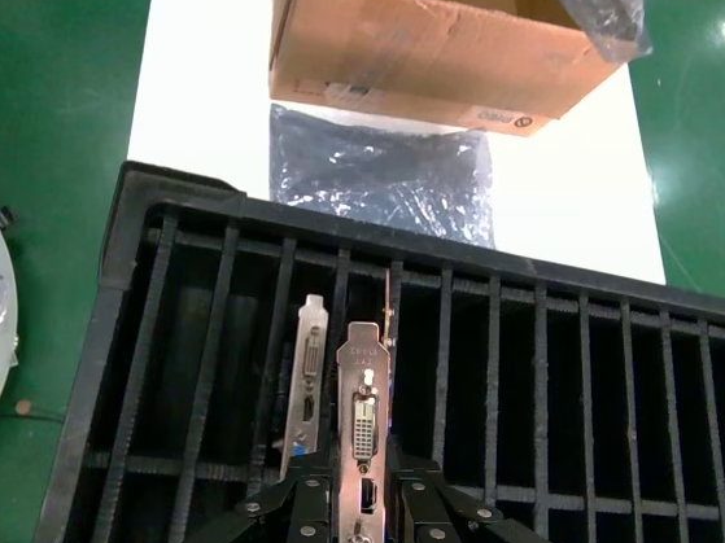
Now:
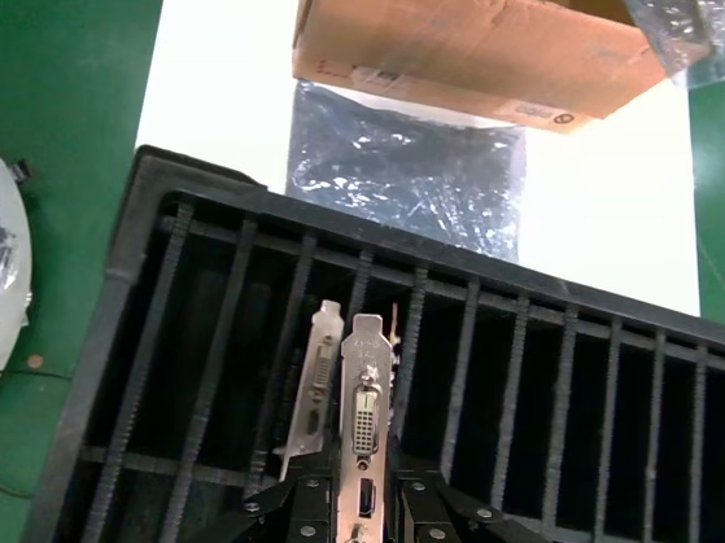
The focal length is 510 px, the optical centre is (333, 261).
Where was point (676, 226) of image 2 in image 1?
[636, 216]
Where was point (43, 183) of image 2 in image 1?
[27, 228]
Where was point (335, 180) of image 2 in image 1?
[317, 194]
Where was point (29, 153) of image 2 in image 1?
[12, 199]
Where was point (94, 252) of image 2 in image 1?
[79, 292]
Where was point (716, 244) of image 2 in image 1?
[684, 247]
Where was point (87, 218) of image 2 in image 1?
[72, 260]
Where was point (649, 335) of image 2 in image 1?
[614, 305]
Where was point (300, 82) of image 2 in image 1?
[274, 107]
